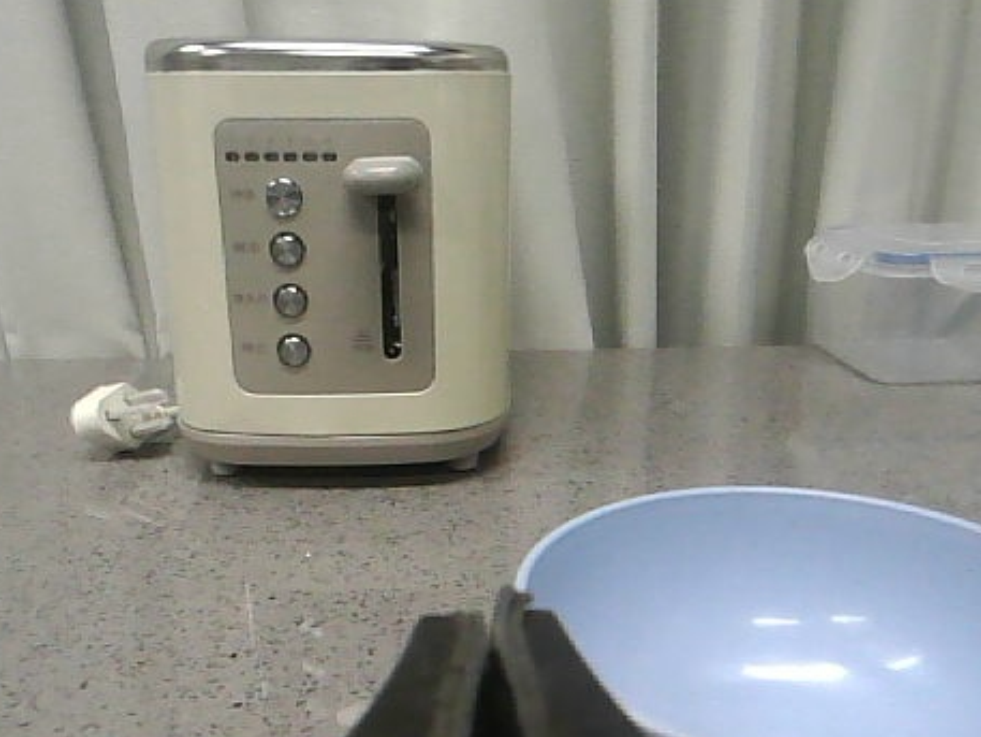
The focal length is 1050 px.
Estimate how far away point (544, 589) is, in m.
0.260
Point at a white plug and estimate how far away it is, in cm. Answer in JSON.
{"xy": [119, 415], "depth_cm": 48.6}
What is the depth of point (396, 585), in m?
0.369
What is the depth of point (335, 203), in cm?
41.2
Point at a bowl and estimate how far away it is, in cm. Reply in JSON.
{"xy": [915, 699], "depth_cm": 27.7}
